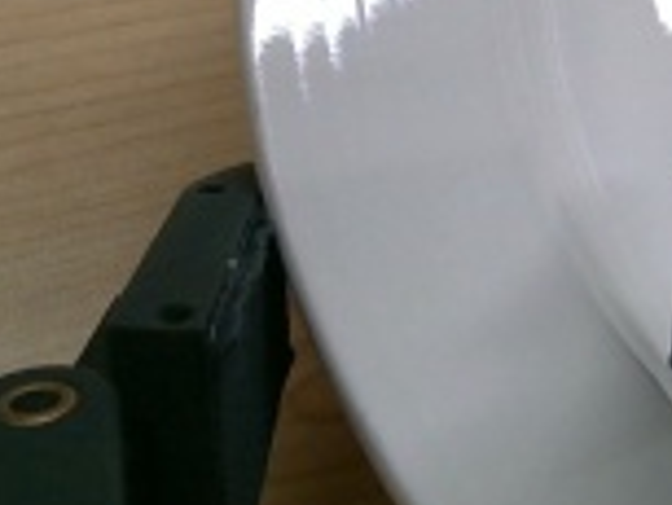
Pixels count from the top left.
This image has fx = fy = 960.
Prompt: As seen in the photo, which lies farther from the camera: the spot at x=568, y=111 or the spot at x=560, y=467?
Response: spot at x=568, y=111

Prompt: Estimate the camera's range to the spot at x=6, y=366. Give it in inches. Leave out the unit.
Response: 5.2

Prompt: So how far away from us is the spot at x=318, y=151 in this picture? Give it in inches. Leave out the unit.
Response: 3.5

Prompt: The spot at x=85, y=72 or the spot at x=463, y=362, farther from camera?
Response: spot at x=85, y=72

Prompt: In this image, is the spot at x=208, y=458 over 6.7 inches away from the camera? Answer yes or no.
Response: No

